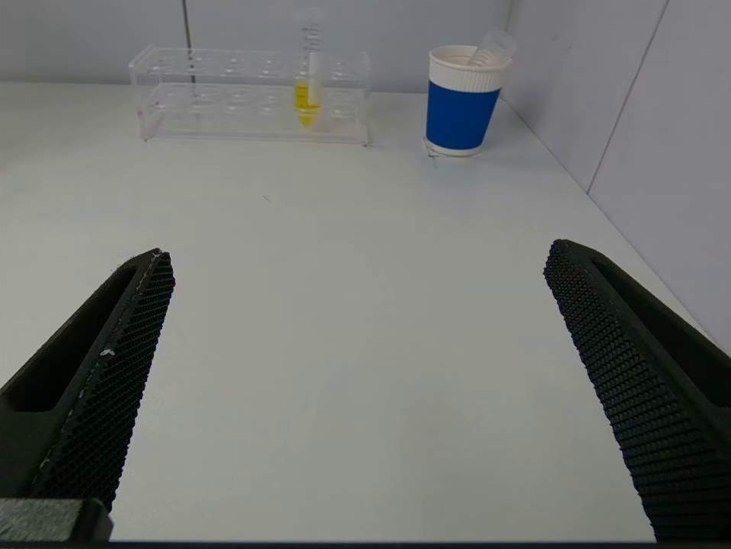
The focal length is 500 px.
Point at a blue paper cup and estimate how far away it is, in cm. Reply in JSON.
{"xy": [464, 82], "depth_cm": 45.2}
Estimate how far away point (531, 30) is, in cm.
57.0
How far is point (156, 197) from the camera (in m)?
0.423
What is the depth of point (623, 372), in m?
0.093
